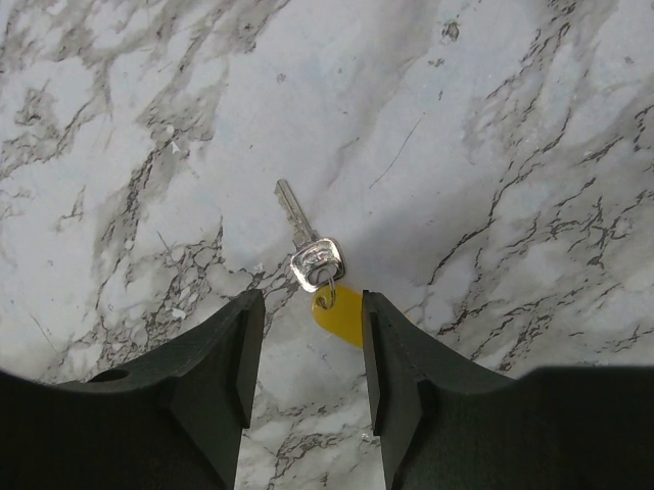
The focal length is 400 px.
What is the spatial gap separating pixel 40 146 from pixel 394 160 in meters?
0.206

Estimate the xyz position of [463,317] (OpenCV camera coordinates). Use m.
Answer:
(0.056, 0.029, 0.168)

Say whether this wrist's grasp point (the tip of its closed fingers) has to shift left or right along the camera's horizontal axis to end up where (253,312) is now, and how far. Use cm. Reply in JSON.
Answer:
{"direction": "left", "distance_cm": 1.9}

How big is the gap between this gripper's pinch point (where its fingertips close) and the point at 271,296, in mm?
50

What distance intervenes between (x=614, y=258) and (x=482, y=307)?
0.168 ft

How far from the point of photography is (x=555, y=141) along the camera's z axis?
15.1 cm

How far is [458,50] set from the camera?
0.518 feet

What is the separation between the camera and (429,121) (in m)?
0.164

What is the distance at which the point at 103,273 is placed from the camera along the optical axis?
0.737 ft

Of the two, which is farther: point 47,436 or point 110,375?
point 110,375

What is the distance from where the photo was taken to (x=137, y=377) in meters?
0.071

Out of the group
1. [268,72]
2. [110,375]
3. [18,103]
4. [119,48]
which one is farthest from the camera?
[18,103]

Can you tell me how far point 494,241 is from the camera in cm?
16.1

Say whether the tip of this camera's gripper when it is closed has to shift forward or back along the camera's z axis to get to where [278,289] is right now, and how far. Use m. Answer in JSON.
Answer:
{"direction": "forward", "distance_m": 0.044}

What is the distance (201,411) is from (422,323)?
113 millimetres

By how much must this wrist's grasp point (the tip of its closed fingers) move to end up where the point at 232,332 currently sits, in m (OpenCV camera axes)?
(-0.019, 0.003, -0.043)

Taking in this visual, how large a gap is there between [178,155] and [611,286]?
20.0cm

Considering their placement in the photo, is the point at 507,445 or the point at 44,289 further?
the point at 44,289

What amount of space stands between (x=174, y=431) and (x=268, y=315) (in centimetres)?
12.7

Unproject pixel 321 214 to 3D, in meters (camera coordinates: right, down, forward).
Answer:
(-0.004, -0.016, 0.182)

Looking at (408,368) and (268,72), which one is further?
(268,72)

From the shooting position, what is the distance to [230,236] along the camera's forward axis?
0.197m

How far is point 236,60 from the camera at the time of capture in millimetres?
187

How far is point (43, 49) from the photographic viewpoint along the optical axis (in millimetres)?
221

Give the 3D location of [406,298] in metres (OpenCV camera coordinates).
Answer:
(0.033, 0.021, 0.174)

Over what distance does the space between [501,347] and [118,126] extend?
8.56 inches

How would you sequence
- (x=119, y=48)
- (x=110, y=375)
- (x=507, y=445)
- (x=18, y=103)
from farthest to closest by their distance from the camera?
1. (x=18, y=103)
2. (x=119, y=48)
3. (x=110, y=375)
4. (x=507, y=445)
